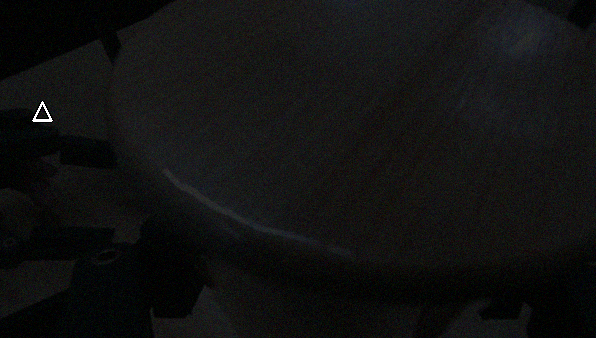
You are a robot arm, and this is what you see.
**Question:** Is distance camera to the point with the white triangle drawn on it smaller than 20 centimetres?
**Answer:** no

